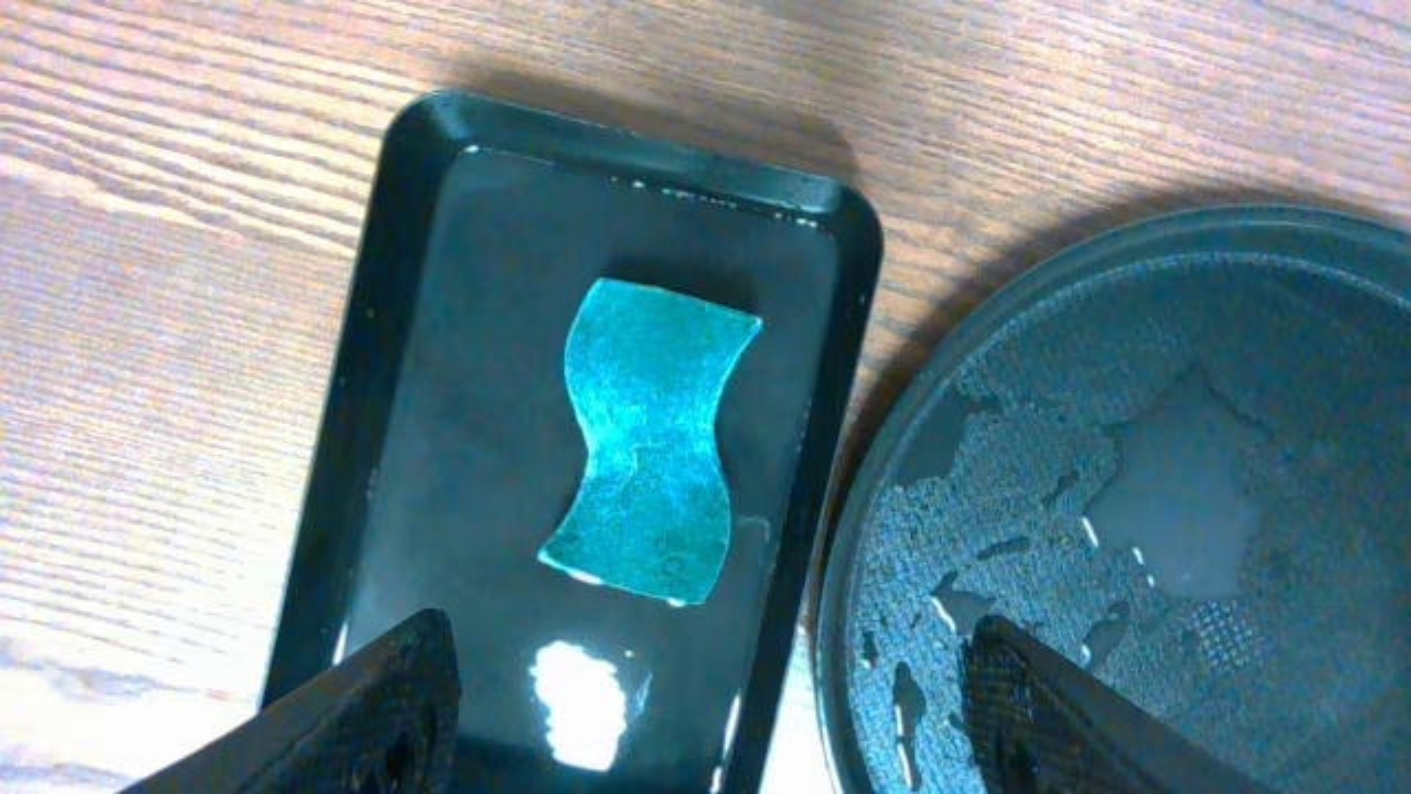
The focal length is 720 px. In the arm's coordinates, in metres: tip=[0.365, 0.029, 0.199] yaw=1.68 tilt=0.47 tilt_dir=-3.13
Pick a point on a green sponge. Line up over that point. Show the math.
Green sponge: at (658, 342)
Where the gripper would land: (684, 493)
Offset right in the picture ≈ -0.011 m
Offset up in the picture ≈ 0.058 m
Picture right, in the arm's axes = (cos(yaw), sin(yaw)) = (cos(1.68), sin(1.68)) = (-0.109, 0.994)
Picture up, in the arm's axes = (-sin(yaw), cos(yaw)) = (-0.994, -0.109)
Move = offset right × picture right + offset up × picture up = -0.011 × (-0.109, 0.994) + 0.058 × (-0.994, -0.109) = (-0.056, -0.017) m
New position = tip + move = (0.365, 0.029) + (-0.056, -0.017) = (0.309, 0.012) m
Length of the move = √((-0.056)² + (-0.017)²) = 0.059 m
Lined up before moving (within 0.02 m)? 0.059 ≥ 0.02, so no
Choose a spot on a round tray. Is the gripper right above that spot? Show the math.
Round tray: at (894, 609)
Where the gripper would land: (684, 493)
Offset right in the picture ≈ 0.091 m
Offset up in the picture ≈ -0.053 m
Picture right, in the arm's axes = (cos(yaw), sin(yaw)) = (cos(1.68), sin(1.68)) = (-0.109, 0.994)
Picture up, in the arm's axes = (-sin(yaw), cos(yaw)) = (-0.994, -0.109)
Move = offset right × picture right + offset up × picture up = 0.091 × (-0.109, 0.994) + (-0.053) × (-0.994, -0.109) = (0.043, 0.096) m
New position = tip + move = (0.365, 0.029) + (0.043, 0.096) = (0.408, 0.125) m
Length of the move = √(0.043² + 0.096²) = 0.105 m
Lined up (within 0.02 m)? 0.105 ≥ 0.02, so no
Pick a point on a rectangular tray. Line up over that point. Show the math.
Rectangular tray: at (532, 201)
Where the gripper would land: (684, 493)
Offset right in the picture ≈ -0.064 m
Offset up in the picture ≈ 0.119 m
Picture right, in the arm's axes = (cos(yaw), sin(yaw)) = (cos(1.68), sin(1.68)) = (-0.109, 0.994)
Picture up, in the arm's axes = (-sin(yaw), cos(yaw)) = (-0.994, -0.109)
Move = offset right × picture right + offset up × picture up = -0.064 × (-0.109, 0.994) + 0.119 × (-0.994, -0.109) = (-0.111, -0.077) m
New position = tip + move = (0.365, 0.029) + (-0.111, -0.077) = (0.254, -0.048) m
Length of the move = √((-0.111)² + (-0.077)²) = 0.135 m
Lined up before moving (within 0.02 m)? 0.135 ≥ 0.02, so no
